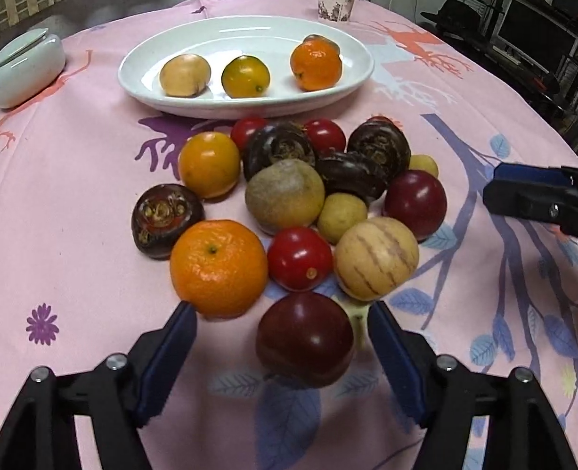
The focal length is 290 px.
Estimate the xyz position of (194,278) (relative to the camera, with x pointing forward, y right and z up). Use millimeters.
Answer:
(112, -38, -18)

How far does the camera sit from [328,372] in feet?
0.320

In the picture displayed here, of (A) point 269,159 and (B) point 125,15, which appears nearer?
(A) point 269,159

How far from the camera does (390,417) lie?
10.9 centimetres

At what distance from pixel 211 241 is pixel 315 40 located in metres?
0.203

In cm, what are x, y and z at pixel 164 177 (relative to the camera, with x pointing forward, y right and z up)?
(18.0, -8.4, 3.9)

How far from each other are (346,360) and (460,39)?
148.1 centimetres

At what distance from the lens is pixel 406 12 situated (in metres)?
0.976

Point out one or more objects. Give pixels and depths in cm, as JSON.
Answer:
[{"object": "cup", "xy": [337, 0], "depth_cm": 34.5}, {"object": "plate", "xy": [245, 103], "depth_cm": 17.3}, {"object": "table", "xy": [47, 212], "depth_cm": 15.4}, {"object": "dark red plum", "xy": [305, 340], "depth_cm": 9.7}]

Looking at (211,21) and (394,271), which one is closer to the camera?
(394,271)

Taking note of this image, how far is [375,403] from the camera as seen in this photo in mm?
114

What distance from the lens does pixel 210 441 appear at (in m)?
0.099

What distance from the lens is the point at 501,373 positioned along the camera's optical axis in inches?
4.67

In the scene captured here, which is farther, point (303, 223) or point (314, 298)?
point (303, 223)

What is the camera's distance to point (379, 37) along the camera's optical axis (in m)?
0.356

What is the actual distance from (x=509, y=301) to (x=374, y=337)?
11.7 centimetres

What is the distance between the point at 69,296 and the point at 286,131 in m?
0.159

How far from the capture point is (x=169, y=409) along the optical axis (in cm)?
10.5
